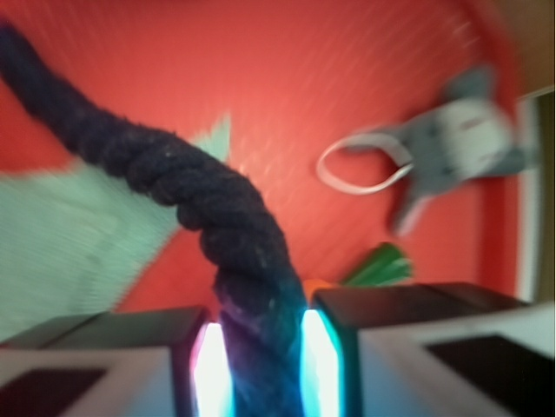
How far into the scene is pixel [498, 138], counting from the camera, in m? Depth: 0.111 m.
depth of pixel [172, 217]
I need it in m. It's 0.120 m away.
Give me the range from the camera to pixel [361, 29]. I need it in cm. I'd estimate 13.9 cm.
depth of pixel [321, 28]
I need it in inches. Approximately 5.3 in.
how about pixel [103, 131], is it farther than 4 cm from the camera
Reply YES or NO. YES.
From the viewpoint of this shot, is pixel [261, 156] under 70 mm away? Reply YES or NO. NO.
